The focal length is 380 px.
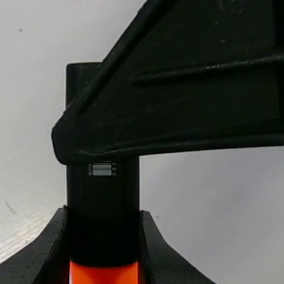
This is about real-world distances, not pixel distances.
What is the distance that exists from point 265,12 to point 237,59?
14 mm

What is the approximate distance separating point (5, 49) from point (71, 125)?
36.4 cm

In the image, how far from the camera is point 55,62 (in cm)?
44.8

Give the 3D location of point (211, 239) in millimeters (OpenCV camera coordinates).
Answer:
(76, 107, 417)

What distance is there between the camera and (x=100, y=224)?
131mm

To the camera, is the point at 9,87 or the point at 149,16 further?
the point at 9,87

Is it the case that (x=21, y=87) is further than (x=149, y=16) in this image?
Yes

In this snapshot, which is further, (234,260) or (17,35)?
(17,35)

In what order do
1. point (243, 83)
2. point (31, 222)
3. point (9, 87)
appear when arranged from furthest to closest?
point (9, 87)
point (31, 222)
point (243, 83)

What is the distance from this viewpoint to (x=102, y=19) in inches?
18.38

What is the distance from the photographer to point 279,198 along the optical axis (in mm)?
435

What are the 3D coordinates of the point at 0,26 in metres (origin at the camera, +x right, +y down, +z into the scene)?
(-0.168, -0.136, 0.453)

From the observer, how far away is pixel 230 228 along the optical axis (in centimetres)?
42.2

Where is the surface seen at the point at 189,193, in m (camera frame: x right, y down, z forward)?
(0.053, 0.058, 0.427)

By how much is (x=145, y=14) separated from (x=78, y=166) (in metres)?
0.053

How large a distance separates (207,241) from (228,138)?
0.325 meters

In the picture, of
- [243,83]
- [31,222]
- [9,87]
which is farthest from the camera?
[9,87]

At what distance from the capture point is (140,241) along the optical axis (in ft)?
0.368

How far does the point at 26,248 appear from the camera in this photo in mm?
99

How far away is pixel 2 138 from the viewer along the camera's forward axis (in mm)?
422

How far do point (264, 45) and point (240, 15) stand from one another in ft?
0.034

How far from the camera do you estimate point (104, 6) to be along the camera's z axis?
471 millimetres
